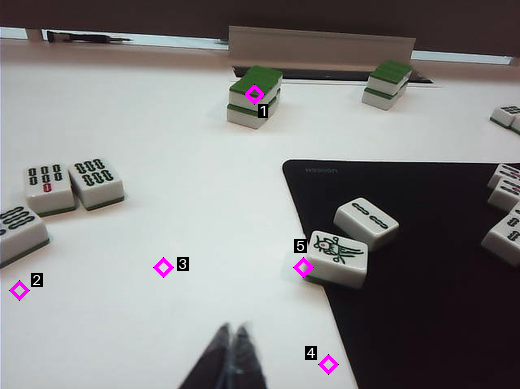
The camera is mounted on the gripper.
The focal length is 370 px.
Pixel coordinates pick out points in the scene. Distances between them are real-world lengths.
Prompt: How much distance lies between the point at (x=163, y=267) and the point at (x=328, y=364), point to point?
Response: 0.133 m

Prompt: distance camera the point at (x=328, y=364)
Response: 0.225 m

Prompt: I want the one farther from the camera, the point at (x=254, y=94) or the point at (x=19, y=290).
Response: the point at (x=254, y=94)

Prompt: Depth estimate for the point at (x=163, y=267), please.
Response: 0.272 m

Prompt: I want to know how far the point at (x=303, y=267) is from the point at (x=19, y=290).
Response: 0.196 m

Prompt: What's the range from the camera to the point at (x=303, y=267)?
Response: 0.288 m

